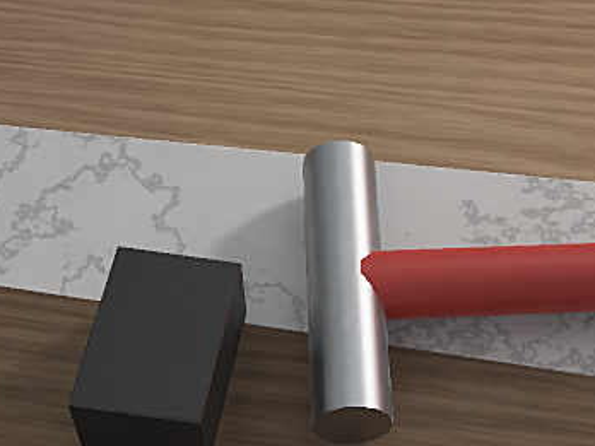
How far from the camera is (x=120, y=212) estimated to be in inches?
21.92

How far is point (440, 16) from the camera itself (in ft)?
4.799

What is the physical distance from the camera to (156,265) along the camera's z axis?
502mm

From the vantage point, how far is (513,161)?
1355mm

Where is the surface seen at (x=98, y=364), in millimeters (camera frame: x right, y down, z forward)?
(-63, 46, 480)

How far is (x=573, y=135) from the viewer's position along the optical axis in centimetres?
137.1

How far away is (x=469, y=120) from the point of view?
1.384 meters

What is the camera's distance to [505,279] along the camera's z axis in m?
0.505

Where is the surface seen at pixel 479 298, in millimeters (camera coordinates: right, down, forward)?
(63, 26, 506)

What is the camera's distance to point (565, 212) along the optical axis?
1.809ft

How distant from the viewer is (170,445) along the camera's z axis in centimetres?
48.3
